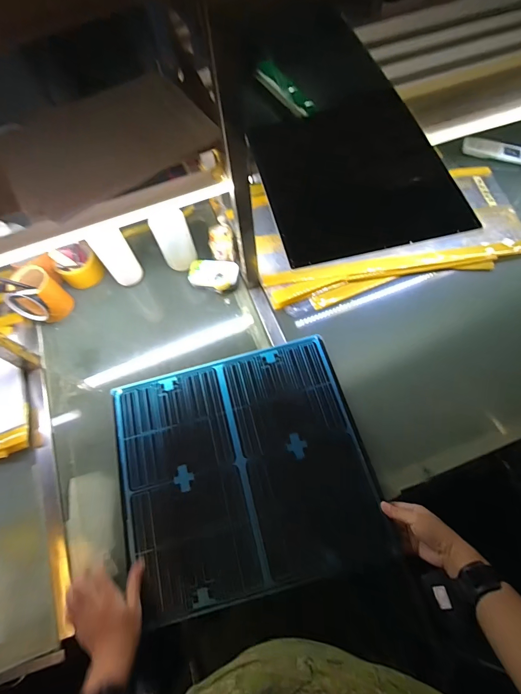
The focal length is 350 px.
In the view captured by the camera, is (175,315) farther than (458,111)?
Yes

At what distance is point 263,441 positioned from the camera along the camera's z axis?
2.165ft

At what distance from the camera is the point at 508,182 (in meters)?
0.947

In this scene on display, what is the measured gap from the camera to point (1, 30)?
112.8 cm

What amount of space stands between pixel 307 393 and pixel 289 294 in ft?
0.761

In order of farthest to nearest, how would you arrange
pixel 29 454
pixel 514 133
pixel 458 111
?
pixel 514 133 > pixel 29 454 > pixel 458 111

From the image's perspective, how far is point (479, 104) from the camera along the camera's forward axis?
1.879 feet

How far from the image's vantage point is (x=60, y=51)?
1.280 metres

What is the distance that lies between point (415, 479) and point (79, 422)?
2.116 feet

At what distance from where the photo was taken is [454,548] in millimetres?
500

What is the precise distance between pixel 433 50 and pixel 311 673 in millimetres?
905

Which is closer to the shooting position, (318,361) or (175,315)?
(318,361)

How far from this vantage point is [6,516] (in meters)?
0.617

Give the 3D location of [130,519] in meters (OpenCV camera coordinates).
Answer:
(-0.229, 0.304, 0.611)

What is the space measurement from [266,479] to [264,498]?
0.106 feet

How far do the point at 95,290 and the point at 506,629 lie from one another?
3.158 feet

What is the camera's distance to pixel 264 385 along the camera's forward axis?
0.708 metres

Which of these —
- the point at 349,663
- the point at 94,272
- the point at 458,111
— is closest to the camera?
the point at 349,663

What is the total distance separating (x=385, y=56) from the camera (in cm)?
61.5

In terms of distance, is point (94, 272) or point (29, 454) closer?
point (29, 454)

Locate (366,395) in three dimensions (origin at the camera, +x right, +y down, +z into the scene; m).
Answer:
(0.263, 0.120, 0.864)

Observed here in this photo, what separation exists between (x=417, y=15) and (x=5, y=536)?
4.011 feet

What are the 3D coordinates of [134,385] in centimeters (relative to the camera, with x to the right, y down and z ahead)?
(-26.0, 8.0, 71.5)
